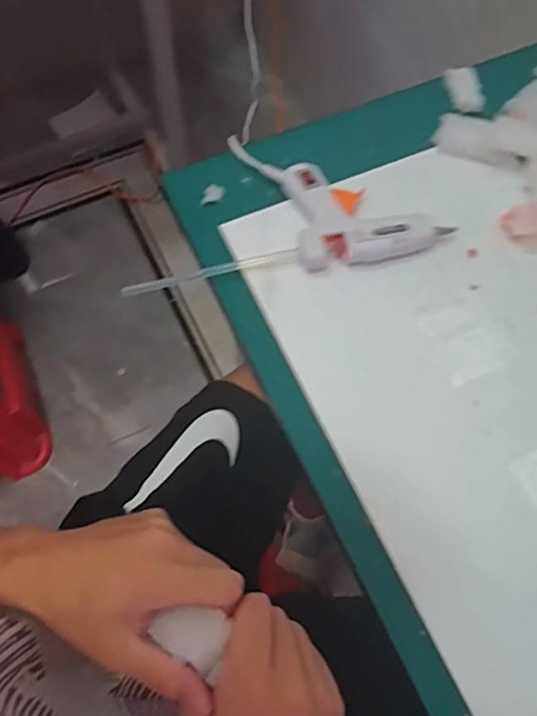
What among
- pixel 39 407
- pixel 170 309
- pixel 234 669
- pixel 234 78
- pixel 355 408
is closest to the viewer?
pixel 234 669

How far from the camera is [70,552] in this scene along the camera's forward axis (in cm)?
30.5

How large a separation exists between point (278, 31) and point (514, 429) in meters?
1.467

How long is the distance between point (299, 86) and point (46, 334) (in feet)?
3.095

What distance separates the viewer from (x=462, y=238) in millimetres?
514

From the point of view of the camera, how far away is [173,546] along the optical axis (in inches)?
11.73

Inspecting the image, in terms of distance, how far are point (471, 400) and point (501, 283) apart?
4.62 inches

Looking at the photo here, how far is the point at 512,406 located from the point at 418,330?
98 millimetres

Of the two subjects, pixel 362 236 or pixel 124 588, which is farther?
pixel 362 236

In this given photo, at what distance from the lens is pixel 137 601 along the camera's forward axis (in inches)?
10.98

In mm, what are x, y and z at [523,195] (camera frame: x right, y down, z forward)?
(239, -152, 528)

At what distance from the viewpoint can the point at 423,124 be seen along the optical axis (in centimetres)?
56.8

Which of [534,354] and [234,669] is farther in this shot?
[534,354]

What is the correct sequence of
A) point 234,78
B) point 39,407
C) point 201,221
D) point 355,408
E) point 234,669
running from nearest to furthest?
point 234,669
point 355,408
point 201,221
point 39,407
point 234,78

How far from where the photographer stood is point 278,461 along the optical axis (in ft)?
2.035

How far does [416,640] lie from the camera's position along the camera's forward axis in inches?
15.07

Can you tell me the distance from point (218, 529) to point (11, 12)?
143.8 centimetres

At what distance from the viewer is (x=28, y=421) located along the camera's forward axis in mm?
1144

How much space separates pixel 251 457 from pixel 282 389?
0.554ft

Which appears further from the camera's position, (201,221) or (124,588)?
(201,221)

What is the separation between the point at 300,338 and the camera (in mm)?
472

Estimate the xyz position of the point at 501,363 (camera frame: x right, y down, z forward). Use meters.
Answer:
(0.196, 0.005, 0.467)

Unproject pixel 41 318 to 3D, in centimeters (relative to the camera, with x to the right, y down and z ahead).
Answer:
(-55.7, -9.7, 132.8)
